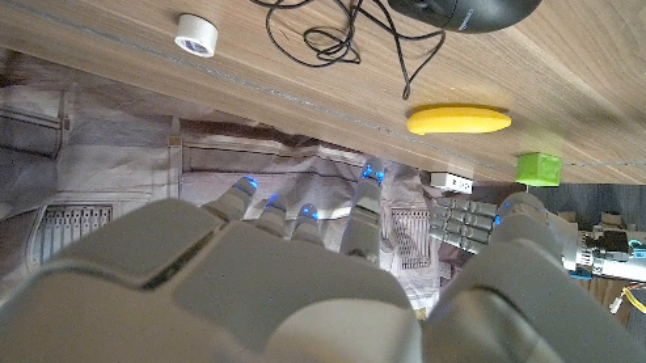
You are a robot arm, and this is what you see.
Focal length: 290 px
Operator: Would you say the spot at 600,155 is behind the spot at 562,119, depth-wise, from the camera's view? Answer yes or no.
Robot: yes
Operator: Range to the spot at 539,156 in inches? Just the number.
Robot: 22.3
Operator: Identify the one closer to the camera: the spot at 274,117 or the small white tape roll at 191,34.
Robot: small white tape roll at 191,34
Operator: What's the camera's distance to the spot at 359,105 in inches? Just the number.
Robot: 19.6
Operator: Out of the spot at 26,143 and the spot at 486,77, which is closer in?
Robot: spot at 486,77
